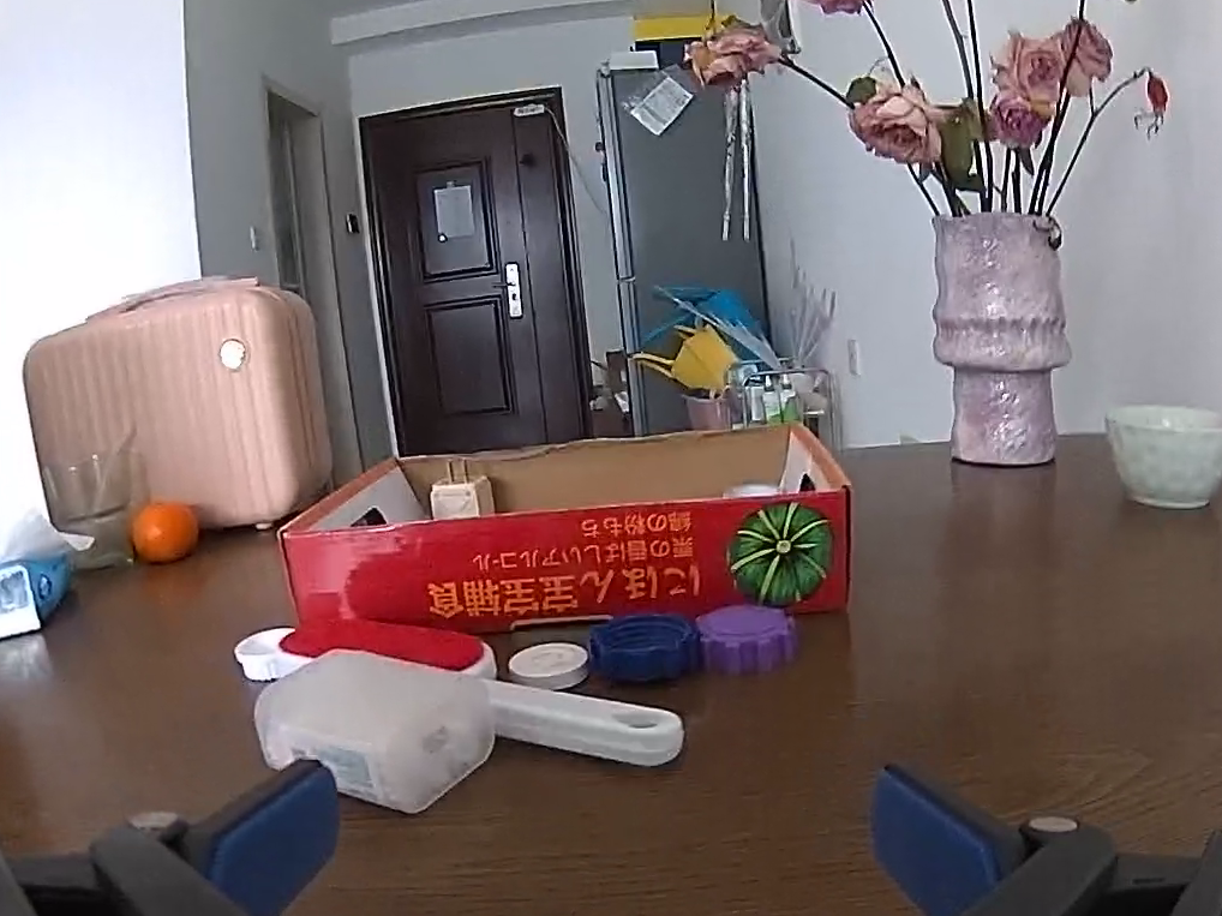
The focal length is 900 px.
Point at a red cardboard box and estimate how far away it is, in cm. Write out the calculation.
Pixel: (595, 531)
Edges: (282, 551), (848, 515)
Size in pixels = √((848 − 282)² + (551 − 515)²) = 567 px
Actual size ≈ 32.3 cm
Distance = focal length × actual size ÷ size in pixels = 900 × 32.3 ÷ 567 = 51.3 cm
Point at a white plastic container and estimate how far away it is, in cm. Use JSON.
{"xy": [396, 731], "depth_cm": 32.8}
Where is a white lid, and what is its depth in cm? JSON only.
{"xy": [569, 666], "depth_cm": 43.5}
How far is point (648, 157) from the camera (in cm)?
307.5
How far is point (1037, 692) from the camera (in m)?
0.368
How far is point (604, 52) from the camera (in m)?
4.426
